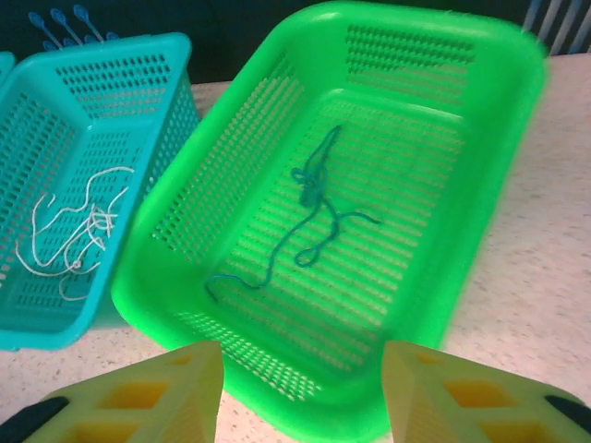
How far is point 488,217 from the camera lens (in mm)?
242

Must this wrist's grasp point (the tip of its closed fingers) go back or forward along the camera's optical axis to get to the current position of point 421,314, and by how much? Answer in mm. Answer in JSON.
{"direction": "forward", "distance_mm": 150}

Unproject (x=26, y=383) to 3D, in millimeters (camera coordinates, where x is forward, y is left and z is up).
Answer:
(380, 287, -168)

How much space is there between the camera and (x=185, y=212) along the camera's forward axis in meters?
0.345

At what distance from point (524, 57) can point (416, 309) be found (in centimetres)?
22.6

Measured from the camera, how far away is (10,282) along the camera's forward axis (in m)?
0.430

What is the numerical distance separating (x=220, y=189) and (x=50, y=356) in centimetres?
26.0

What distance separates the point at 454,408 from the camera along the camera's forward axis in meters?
0.060

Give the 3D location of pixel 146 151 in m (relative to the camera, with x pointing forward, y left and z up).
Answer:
(0.335, 0.140, 0.068)

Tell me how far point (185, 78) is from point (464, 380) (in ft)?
1.357

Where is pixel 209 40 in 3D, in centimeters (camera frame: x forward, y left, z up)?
(46.0, 11.2, 23.7)

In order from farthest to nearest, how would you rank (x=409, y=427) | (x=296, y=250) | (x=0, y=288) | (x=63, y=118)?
(x=63, y=118)
(x=0, y=288)
(x=296, y=250)
(x=409, y=427)

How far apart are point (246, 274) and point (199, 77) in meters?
0.316

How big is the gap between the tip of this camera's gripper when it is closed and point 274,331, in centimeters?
25.4

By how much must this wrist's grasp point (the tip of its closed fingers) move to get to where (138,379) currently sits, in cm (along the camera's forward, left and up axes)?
(-2.1, 3.3, 0.4)

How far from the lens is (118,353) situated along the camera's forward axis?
0.370 m

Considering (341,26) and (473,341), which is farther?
(341,26)

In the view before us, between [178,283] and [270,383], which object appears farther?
[178,283]

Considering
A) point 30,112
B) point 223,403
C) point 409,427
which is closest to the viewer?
point 409,427

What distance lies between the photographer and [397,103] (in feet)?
1.362

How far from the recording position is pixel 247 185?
1.301 ft

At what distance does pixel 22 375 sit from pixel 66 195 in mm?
227

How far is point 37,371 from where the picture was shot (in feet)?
1.256

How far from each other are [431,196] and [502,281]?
102 mm

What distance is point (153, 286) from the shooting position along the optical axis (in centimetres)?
31.4

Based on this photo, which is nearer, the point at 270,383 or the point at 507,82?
the point at 270,383

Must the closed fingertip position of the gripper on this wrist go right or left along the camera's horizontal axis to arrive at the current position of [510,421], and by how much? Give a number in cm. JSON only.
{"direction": "right", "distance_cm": 3.3}
